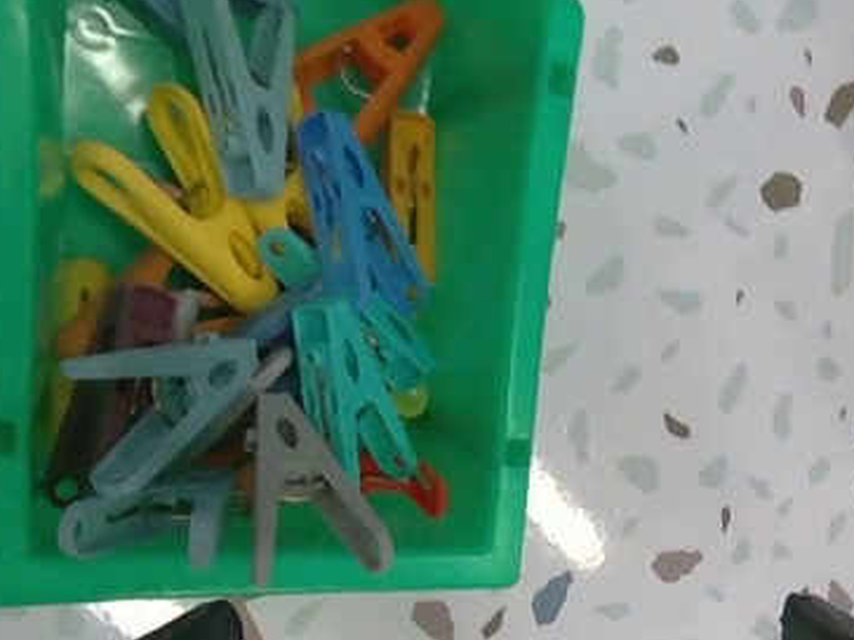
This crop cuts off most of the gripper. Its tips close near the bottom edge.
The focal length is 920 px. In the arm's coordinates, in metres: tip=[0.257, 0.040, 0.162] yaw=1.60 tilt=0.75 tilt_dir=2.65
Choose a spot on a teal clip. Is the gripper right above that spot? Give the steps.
Teal clip: pixel (248, 92)
Spot straight below the gripper: (369, 486)
Offset right in the picture ≈ -0.021 m
Offset up in the picture ≈ 0.095 m
Picture right, in the arm's axes = (cos(yaw), sin(yaw)) = (cos(1.60), sin(1.60)) = (-0.029, 1.000)
Picture up, in the arm's axes = (-sin(yaw), cos(yaw)) = (-1.000, -0.029)
Move = offset right * picture right + offset up * picture up = -0.021 * (-0.029, 1.000) + 0.095 * (-1.000, -0.029) = (-0.094, -0.024) m
New position = tip + move = (0.257, 0.040) + (-0.094, -0.024) = (0.163, 0.016) m
Distance to move = sqrt((-0.094)^2 + (-0.024)^2) = 0.097 m
Lined up (within 0.02 m)? 0.097 >= 0.02, so no
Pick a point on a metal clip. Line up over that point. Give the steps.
Metal clip: pixel (102, 523)
Spot straight below the gripper: (369, 486)
Offset right in the picture ≈ -0.061 m
Offset up in the picture ≈ 0.001 m
Picture right, in the arm's axes = (cos(yaw), sin(yaw)) = (cos(1.60), sin(1.60)) = (-0.029, 1.000)
Picture up, in the arm's axes = (-sin(yaw), cos(yaw)) = (-1.000, -0.029)
Move = offset right * picture right + offset up * picture up = -0.061 * (-0.029, 1.000) + 0.001 * (-1.000, -0.029) = (0.001, -0.061) m
New position = tip + move = (0.257, 0.040) + (0.001, -0.061) = (0.258, -0.021) m
Distance to move = sqrt(0.001^2 + (-0.061)^2) = 0.061 m
Lined up before moving (within 0.02 m)? 0.061 >= 0.02, so no
